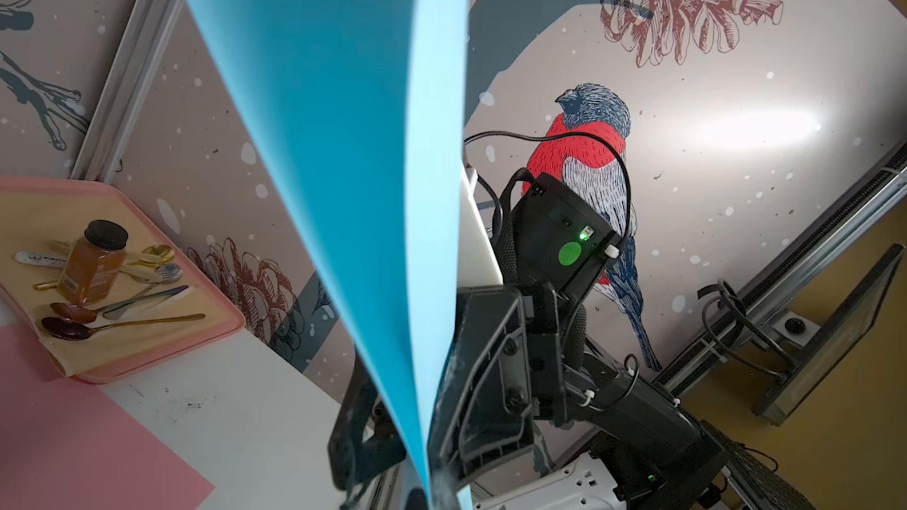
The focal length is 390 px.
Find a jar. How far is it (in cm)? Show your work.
Position in the image: (96, 259)
Opposite edges: (74, 303), (114, 222)
Apparent size = sqrt((114 - 74)^2 + (303 - 222)^2) = 90 px
True size: about 11.3 cm
Depth = focal length * true size / apparent size = 390 * 11.3 / 90 = 49.0 cm
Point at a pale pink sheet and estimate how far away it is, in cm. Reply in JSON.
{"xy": [35, 495], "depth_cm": 35.4}
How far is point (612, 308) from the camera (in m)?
0.656
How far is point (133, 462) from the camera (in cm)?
42.5
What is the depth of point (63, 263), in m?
0.541
